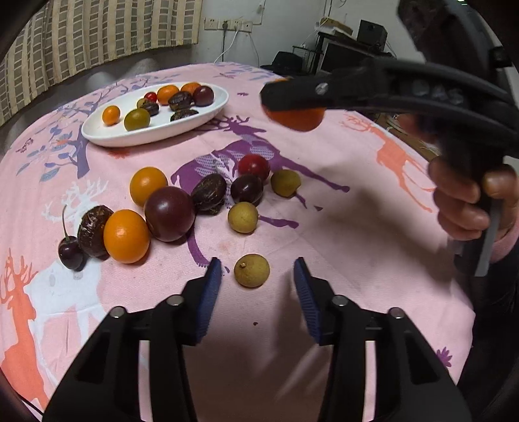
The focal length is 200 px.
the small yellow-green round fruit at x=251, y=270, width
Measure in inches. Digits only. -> 1
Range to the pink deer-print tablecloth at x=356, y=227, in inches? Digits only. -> 7
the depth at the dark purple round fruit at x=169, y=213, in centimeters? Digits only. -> 13
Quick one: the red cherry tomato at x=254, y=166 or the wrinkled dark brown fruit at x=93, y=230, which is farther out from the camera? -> red cherry tomato
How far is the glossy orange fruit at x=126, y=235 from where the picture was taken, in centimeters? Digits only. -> 11
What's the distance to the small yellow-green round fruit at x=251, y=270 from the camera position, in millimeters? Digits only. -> 121
